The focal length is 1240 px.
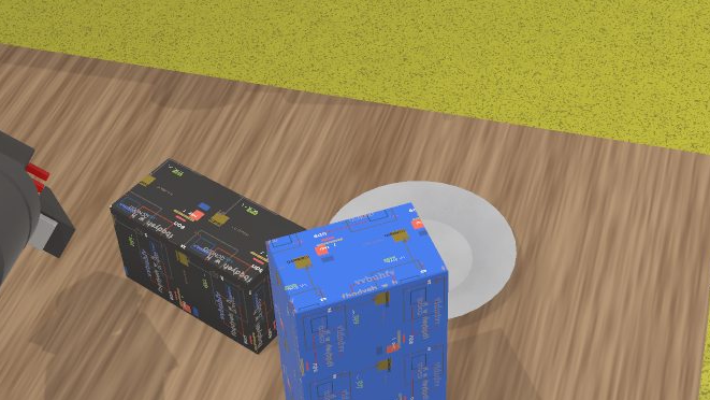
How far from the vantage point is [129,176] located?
105.3 centimetres

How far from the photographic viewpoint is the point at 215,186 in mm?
926

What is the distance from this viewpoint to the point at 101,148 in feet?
3.543

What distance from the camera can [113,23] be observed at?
2.530m

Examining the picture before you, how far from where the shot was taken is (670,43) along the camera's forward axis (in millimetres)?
2406

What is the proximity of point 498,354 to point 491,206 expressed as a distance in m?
0.137

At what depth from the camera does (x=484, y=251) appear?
0.962m

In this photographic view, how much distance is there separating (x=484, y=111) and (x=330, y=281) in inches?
62.25

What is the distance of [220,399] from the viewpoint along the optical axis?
0.881m

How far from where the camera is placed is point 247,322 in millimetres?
888

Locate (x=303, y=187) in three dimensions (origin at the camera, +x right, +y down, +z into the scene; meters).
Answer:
(-0.043, -0.010, 1.035)

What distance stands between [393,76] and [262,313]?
151.8 centimetres

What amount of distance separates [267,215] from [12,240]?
25.5 cm

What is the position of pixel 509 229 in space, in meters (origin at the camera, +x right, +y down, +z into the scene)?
(0.120, 0.023, 0.970)

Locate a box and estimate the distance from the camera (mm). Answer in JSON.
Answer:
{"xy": [202, 250], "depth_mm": 879}
